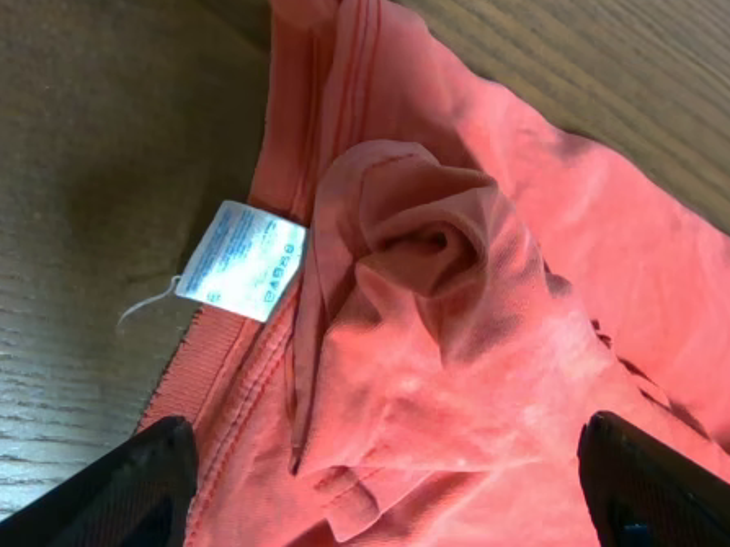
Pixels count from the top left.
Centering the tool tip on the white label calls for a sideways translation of 4.3 centimetres left.
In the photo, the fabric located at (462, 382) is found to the right of the gripper.
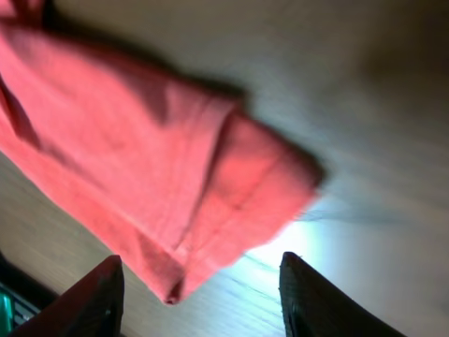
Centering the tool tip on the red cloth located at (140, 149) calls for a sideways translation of 3.5 centimetres left.
